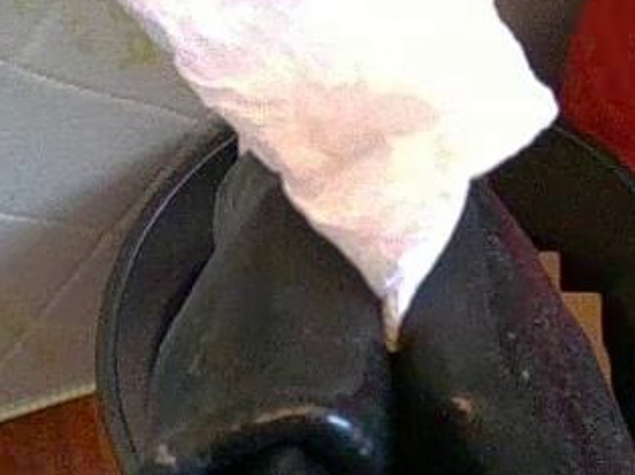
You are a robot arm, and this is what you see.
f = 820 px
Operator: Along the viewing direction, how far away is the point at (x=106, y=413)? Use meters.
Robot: 0.391 m
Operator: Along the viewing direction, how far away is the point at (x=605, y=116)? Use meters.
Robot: 0.408 m
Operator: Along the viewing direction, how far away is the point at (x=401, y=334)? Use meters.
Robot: 0.060 m
